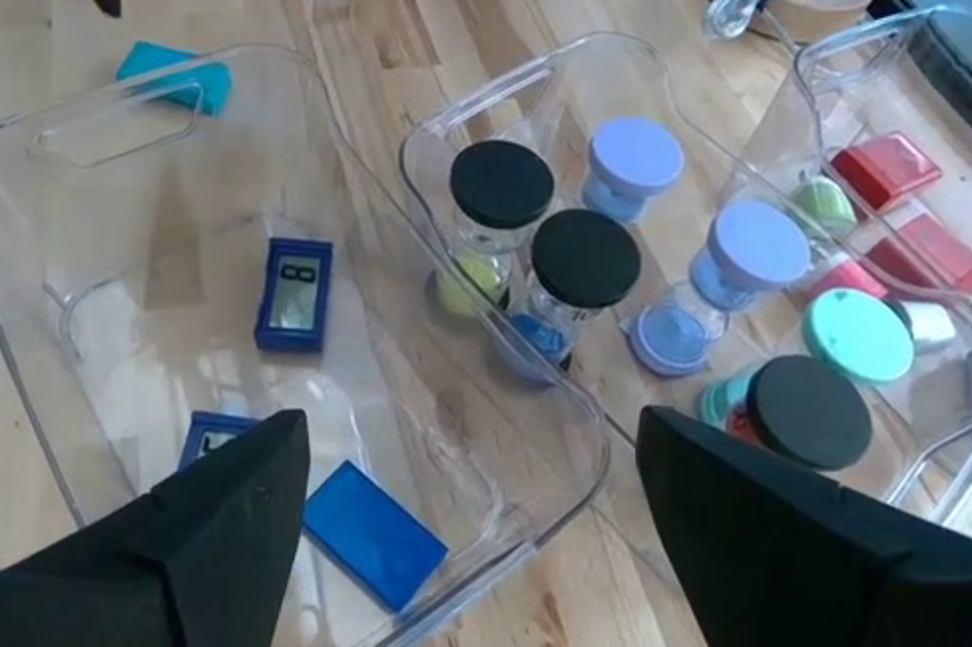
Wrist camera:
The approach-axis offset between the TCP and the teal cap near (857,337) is 5.9 in.
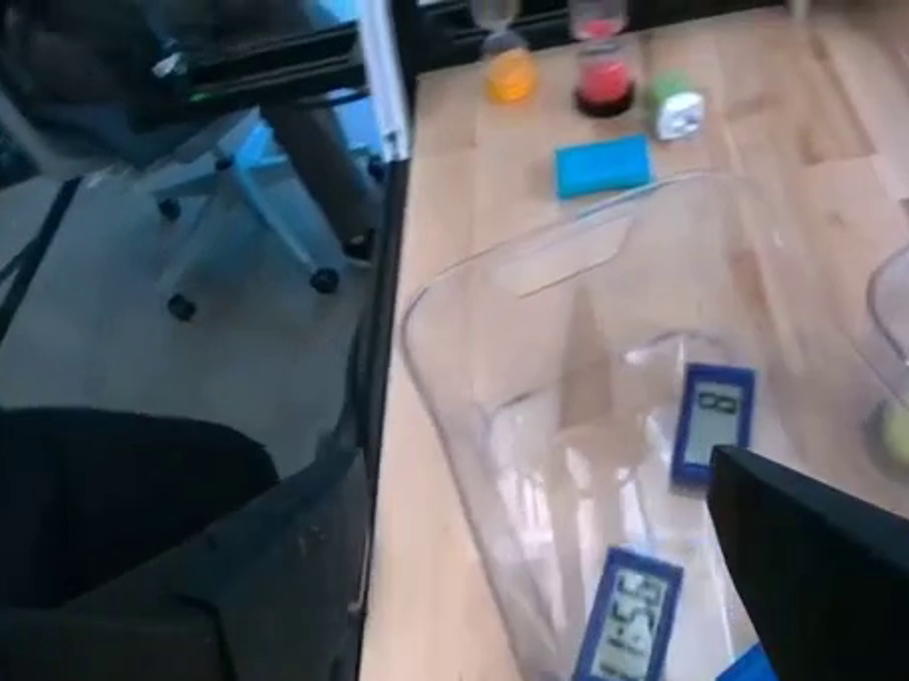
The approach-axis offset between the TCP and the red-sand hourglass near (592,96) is 16.6 in.
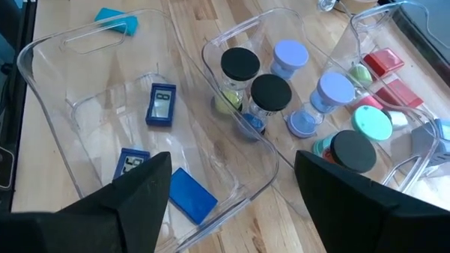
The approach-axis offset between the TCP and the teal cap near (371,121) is 6.1 in.
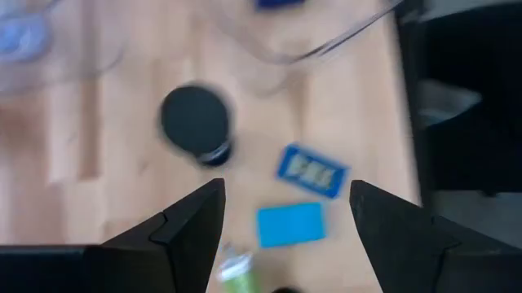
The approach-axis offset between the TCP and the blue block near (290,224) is 4.3 in.
